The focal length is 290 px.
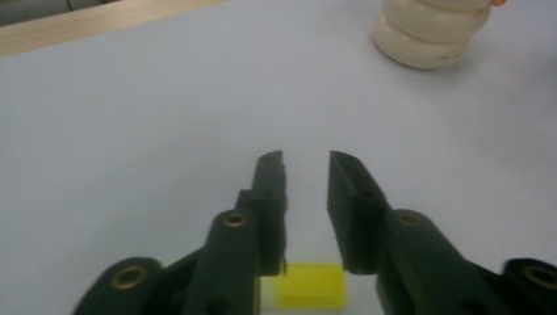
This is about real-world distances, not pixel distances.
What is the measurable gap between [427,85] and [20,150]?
356mm

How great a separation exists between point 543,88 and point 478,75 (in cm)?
6.8

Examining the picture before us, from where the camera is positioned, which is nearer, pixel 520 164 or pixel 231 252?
pixel 231 252

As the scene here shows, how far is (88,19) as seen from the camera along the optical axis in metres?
0.339

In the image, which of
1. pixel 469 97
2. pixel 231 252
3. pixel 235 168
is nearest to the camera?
pixel 231 252

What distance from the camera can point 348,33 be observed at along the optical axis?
331mm

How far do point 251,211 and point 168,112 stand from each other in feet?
0.620

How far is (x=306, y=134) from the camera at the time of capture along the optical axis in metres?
0.237

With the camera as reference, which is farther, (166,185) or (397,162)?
(397,162)

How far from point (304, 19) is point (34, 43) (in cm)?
29.9

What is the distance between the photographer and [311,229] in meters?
0.190

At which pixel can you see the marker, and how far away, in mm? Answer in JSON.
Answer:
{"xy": [309, 286], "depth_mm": 156}

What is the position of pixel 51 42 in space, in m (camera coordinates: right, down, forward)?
(-0.246, -0.125, 0.308)

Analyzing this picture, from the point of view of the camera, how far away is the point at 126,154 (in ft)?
0.690

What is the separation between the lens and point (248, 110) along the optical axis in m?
0.246

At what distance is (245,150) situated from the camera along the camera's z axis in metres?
0.222

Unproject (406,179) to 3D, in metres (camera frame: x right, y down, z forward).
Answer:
(0.100, 0.017, 0.220)

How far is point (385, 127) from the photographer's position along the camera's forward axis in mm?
249
